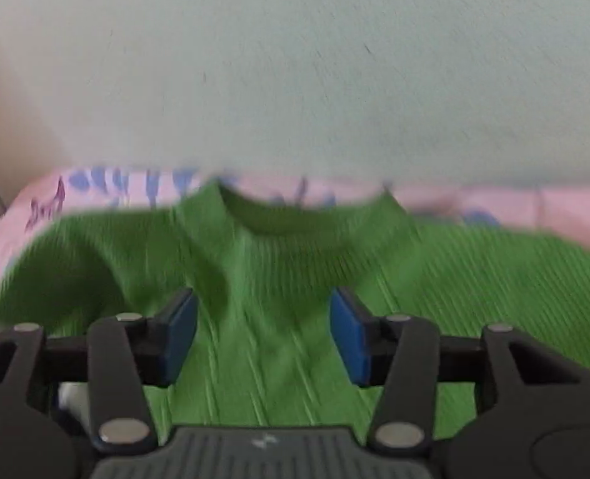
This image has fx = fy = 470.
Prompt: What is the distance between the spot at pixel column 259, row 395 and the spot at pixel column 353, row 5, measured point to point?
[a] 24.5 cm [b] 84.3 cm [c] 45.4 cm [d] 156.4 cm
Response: a

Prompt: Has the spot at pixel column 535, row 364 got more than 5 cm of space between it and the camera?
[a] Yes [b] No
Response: a

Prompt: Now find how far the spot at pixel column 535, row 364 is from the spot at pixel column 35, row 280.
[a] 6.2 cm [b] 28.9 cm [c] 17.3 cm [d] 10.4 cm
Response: b

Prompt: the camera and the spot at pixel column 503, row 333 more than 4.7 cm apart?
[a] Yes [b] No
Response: a

